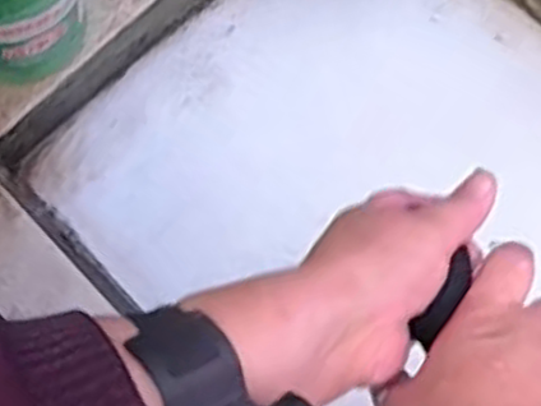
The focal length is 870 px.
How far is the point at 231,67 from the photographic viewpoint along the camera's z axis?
0.914 metres

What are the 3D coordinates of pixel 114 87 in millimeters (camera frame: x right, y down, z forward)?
(-160, -117, 872)

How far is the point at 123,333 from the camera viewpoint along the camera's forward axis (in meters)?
0.354

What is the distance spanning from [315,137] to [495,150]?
176 millimetres

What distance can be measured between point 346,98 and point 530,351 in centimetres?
55.9

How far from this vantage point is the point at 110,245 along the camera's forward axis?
86.1 cm

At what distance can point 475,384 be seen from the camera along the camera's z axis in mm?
384

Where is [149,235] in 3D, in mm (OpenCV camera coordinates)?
(-123, 33, 873)

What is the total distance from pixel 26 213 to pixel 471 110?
465mm

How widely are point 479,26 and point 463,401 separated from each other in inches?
25.29

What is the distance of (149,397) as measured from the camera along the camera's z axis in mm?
323

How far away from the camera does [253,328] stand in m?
0.356

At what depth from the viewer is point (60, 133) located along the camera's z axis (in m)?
0.858

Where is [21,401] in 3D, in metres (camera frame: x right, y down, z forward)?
(-0.089, 0.071, 0.302)

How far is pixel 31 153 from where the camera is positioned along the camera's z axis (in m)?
0.849

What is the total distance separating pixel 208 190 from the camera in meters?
0.889
